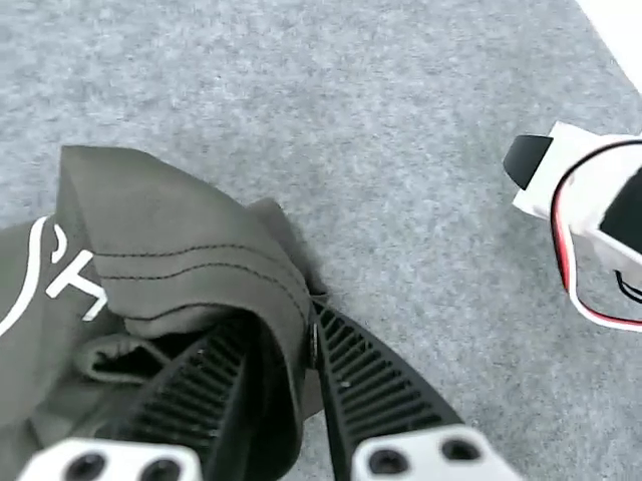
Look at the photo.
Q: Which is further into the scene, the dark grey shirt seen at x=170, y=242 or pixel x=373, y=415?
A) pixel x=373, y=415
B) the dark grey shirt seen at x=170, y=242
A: B) the dark grey shirt seen at x=170, y=242
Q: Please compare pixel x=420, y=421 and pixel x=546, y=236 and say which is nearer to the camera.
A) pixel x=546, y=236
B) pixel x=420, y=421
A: B) pixel x=420, y=421
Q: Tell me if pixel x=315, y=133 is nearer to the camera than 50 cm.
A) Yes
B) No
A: A) Yes
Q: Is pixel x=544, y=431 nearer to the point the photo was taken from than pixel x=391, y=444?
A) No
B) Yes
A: A) No
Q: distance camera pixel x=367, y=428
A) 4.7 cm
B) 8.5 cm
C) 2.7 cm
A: B) 8.5 cm
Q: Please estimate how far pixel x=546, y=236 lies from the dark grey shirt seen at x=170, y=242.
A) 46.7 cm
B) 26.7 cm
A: B) 26.7 cm
